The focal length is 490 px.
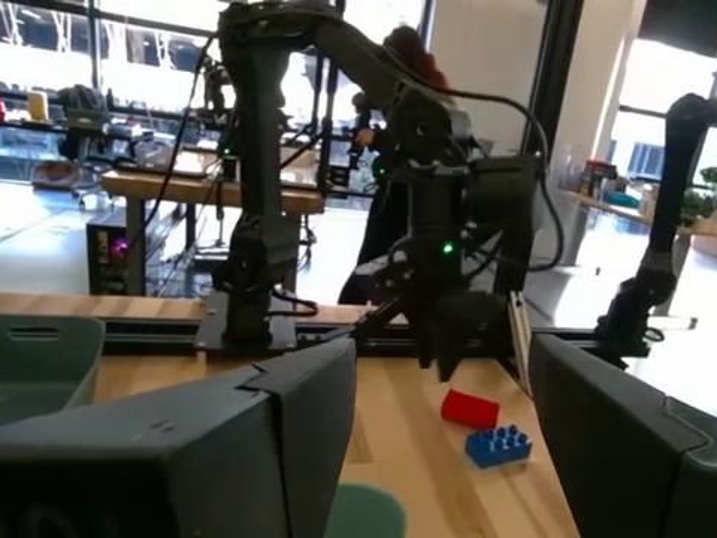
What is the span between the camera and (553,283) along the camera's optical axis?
3.740 meters

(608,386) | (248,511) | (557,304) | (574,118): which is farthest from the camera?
(574,118)

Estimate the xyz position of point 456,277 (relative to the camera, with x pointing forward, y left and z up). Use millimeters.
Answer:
(471, -97, -8)

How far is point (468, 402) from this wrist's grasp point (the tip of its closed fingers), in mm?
472

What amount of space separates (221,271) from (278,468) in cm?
60.2

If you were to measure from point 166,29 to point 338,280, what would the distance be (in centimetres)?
229.9

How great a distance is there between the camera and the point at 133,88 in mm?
3701

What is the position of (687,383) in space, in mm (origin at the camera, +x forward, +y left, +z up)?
(2547, -1850, -643)

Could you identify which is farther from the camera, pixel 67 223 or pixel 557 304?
pixel 67 223

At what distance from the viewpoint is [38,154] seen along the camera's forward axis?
12.158 ft

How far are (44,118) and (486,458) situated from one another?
12.469 feet

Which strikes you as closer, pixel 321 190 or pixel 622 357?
pixel 622 357

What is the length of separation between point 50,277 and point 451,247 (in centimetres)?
278.1

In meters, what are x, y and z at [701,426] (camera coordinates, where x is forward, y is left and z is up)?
(0.060, -0.046, -0.021)

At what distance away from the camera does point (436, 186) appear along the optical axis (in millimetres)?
464

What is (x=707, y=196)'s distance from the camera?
9.539 ft

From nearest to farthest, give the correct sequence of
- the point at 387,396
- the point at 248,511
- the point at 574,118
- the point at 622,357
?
the point at 248,511 → the point at 387,396 → the point at 622,357 → the point at 574,118

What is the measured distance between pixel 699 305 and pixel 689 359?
1.316 m

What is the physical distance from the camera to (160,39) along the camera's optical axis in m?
3.640

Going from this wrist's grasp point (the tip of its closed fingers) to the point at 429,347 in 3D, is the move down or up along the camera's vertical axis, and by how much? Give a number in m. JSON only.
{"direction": "down", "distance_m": 0.066}

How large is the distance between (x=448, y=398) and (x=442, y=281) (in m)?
0.161

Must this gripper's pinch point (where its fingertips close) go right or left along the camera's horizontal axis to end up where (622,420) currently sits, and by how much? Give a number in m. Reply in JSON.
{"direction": "right", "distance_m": 0.018}

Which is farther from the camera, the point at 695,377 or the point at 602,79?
the point at 602,79

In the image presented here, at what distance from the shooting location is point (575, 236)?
157.38 inches

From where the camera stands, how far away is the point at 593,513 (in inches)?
2.91

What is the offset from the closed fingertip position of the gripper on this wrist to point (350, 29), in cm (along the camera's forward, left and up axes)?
(38.4, 2.7, 26.3)

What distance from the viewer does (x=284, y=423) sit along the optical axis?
0.219 ft
